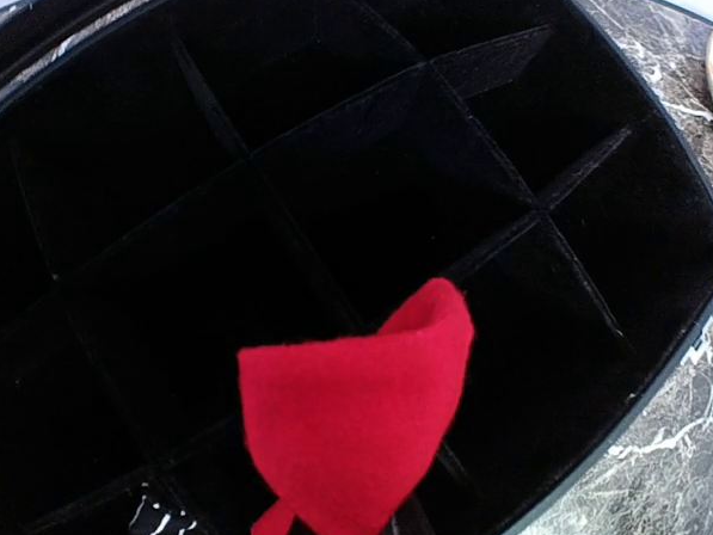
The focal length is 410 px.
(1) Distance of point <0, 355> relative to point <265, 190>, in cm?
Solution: 13.8 centimetres.
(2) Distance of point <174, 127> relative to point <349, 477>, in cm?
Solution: 17.9 centimetres.
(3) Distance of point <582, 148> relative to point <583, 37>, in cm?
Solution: 6.1 centimetres.
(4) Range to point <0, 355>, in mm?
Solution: 127 millimetres.
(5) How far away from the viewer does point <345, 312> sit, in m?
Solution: 0.136 metres.
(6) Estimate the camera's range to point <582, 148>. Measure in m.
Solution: 0.194 metres.
